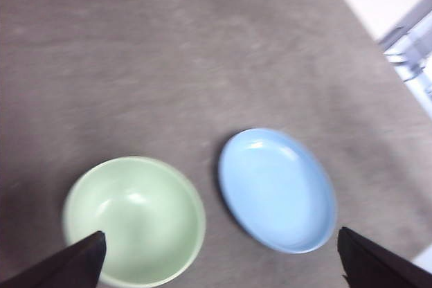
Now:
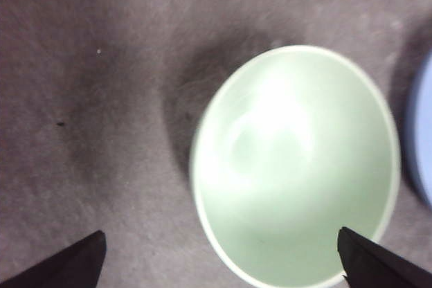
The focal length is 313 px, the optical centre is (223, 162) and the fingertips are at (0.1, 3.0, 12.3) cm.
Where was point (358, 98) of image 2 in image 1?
[174, 185]
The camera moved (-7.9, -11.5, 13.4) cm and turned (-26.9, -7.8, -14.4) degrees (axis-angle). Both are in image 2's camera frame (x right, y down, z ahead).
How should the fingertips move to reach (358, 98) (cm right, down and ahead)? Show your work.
In image 1: (174, 185)
Lens distortion: small
Without the rotation = (174, 185) rotated by (26.9, 7.8, 14.4) degrees = (230, 24)
Disparity in x = 230 − 358 = -128 px
Pixels from centre = 230 − 223 = 7 px
Depth = (focal length × move right − pixels from centre × move ahead) ÷ disparity = (313 × (-7.9) − 7 × 13.4) ÷ (-128) = (-2472.7 − 93.8) ÷ (-128) = -2566.5 ÷ (-128) = 20.1 cm
Right of the camera = (x − centre x) × depth ÷ focal length = (358 − 223) × 20.1 ÷ 313 = 8.7 cm
Down from the camera = (y − centre y) × depth ÷ focal length = (98 − 162) × 20.1 ÷ 313 = -4.1 cm
Offset = (right, down, depth) − fingertips = (8.7, -4.1, 20.1) − (0.1, 3.0, 12.3) = (8.6, -7.1, 7.8) cm
Between the fingers? no
